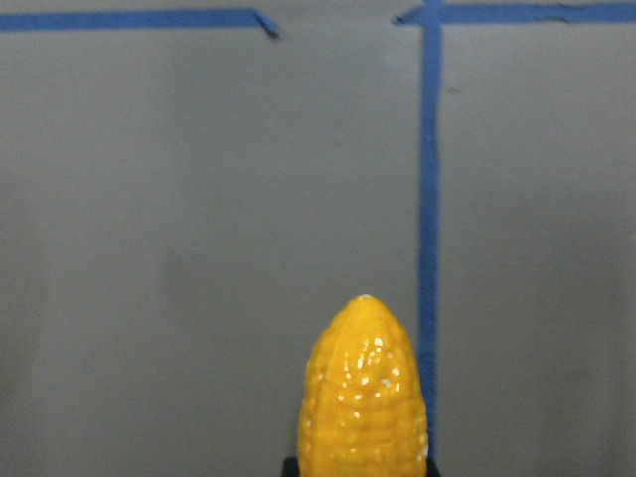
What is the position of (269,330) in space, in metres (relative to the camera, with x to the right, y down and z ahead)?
(-0.027, 0.051, 0.249)

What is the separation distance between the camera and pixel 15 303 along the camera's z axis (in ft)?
0.861

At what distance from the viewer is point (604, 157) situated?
0.229m

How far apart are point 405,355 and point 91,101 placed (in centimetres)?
22.0

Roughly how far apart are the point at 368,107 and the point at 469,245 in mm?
89

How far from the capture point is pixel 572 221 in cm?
23.0

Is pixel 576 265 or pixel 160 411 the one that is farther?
pixel 160 411

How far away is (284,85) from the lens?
24.7 centimetres

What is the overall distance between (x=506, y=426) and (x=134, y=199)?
23.0cm

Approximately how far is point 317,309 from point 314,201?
0.058 metres

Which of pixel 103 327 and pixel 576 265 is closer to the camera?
pixel 576 265

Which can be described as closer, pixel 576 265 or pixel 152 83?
pixel 576 265

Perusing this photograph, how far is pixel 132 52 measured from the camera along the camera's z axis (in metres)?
0.255

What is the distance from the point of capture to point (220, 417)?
252 millimetres

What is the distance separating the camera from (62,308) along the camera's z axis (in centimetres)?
26.0

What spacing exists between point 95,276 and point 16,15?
158 mm

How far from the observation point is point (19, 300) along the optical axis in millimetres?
262

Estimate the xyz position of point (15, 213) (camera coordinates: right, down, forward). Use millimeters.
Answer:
(-174, -14, 263)

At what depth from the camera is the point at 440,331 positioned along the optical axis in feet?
0.773

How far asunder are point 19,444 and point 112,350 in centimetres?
8.0

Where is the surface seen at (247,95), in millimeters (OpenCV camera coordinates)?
(-39, -76, 249)
